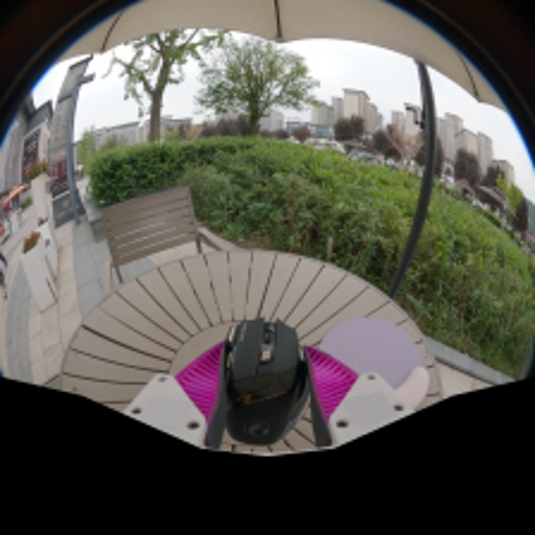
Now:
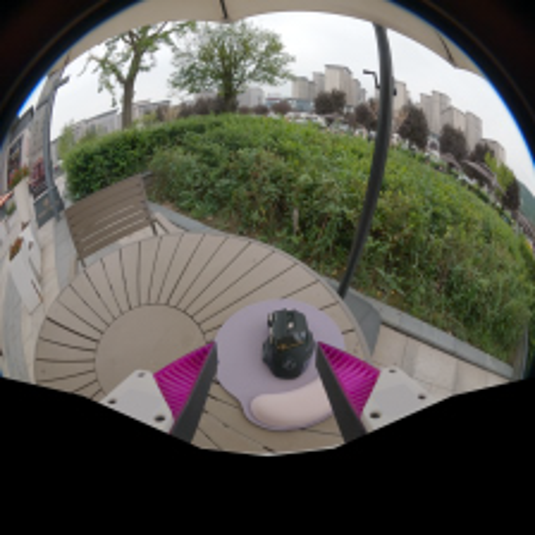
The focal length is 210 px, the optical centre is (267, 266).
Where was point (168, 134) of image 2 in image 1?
[197, 152]
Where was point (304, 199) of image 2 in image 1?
[340, 227]
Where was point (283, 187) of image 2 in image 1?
[317, 214]
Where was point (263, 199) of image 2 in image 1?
[299, 225]
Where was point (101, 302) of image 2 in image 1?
[168, 315]
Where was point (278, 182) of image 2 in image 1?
[313, 209]
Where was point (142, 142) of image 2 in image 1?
[171, 156]
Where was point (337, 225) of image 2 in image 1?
[371, 254]
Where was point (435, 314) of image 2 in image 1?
[455, 337]
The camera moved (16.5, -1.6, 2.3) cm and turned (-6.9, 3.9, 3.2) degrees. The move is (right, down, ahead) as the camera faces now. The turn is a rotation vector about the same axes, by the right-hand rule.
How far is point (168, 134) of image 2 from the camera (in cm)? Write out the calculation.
Same point in image 1: (197, 152)
Lens distortion: too large to triangulate
Estimated depth ≈ 276.9 cm
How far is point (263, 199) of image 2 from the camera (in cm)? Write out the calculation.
Same point in image 1: (299, 225)
Lens distortion: small
Corrected for the turn = (299, 225) rotated by (6.9, -3.9, -3.2) degrees = (282, 197)
Parallax in x = 282 - 263 = 19 px
Pixels from centre = 282 - 267 = 15 px
Depth = (focal length * move right - pixels from centre * move ahead) / parallax = (210 * 16.5 - 15 * 2.3) / 19 = (3465 - 34.5) / 19 = 3430.5 / 19 = 180.6 cm
